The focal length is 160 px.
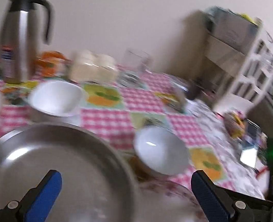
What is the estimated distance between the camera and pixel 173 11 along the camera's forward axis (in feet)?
1.887

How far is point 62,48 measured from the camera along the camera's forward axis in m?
0.533

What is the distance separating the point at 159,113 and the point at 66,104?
0.850ft

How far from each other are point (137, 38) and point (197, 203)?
61.3 cm

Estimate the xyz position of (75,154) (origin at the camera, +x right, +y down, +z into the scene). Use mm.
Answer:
(-94, 67, 222)

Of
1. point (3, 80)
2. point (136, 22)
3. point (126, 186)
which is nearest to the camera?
point (126, 186)

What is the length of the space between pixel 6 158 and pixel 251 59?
79.8 centimetres

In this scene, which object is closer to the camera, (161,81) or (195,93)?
(195,93)

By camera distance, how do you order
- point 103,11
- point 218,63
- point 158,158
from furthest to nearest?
point 218,63 > point 103,11 > point 158,158

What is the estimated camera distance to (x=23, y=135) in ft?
0.628

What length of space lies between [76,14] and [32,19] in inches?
8.34

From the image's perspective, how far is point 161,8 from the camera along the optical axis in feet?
1.827

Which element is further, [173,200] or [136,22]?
[136,22]

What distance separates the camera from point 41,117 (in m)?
0.252

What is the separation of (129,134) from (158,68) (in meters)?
0.483

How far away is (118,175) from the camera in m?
0.210

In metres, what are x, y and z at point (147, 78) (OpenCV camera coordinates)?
(0.044, -0.131, 0.626)

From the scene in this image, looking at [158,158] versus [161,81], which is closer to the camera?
[158,158]

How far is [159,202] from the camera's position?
24.2 centimetres

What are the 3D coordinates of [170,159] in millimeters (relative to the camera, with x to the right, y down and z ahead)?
(71, 99, 307)

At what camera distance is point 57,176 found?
9.3 cm

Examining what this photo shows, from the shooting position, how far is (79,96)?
0.320 metres

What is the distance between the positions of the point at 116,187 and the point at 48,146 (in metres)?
0.121
